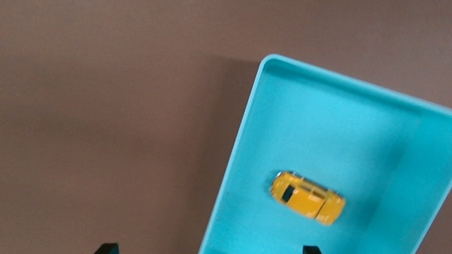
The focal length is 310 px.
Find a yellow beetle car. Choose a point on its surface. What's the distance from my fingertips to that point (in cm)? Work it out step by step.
Where the fingertips would meet: pixel (213, 252), depth ≈ 16.4 cm
Yellow beetle car: pixel (307, 197), depth ≈ 43.1 cm
Forward = object depth − fingertip depth = 43.1 − 16.4 = 26.7 cm
Right of the fingertips ≈ 11.2 cm
Down from the fingertips ≈ 2.0 cm
Straight-line distance = √(forward² + right² + down²) = √(26.7² + 11.2² + 2.0²) = 29.0 cm
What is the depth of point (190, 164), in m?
0.461
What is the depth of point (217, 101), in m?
0.436
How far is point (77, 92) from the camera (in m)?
0.446
